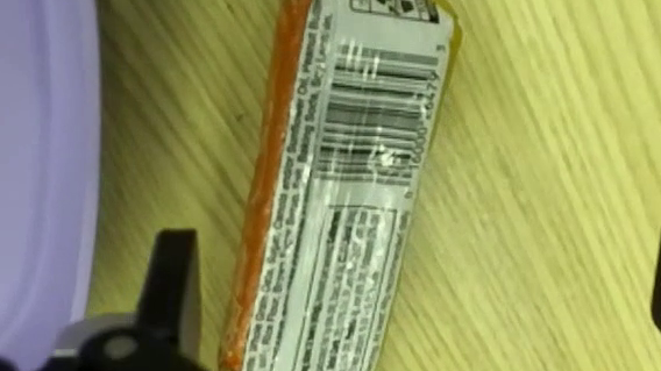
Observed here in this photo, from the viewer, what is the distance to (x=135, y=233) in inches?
8.98

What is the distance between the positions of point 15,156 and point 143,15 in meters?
0.05

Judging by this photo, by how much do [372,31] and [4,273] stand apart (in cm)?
11.8

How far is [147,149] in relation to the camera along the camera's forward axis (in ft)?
0.73

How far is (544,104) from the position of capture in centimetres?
23.2

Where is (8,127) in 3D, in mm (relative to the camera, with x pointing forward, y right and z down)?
(211, -82, -15)

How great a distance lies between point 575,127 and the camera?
236 mm

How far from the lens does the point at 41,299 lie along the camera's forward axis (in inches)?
8.79

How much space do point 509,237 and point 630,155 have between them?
0.04m

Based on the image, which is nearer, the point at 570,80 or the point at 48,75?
the point at 48,75

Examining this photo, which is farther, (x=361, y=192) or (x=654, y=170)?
(x=654, y=170)

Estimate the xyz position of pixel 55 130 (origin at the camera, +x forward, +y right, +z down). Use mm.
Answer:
(212, -70, -14)

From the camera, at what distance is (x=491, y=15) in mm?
223

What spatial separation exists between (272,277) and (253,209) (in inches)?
0.69

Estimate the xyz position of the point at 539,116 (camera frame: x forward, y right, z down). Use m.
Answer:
(0.233, 0.056, -0.019)

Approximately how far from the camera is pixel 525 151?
0.24 m

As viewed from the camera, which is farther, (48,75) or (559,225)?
(559,225)

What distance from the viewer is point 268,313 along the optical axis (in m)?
0.21

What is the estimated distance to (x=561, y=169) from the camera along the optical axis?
0.784 ft

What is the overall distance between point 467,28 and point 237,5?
60mm

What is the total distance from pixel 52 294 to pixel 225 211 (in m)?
0.05
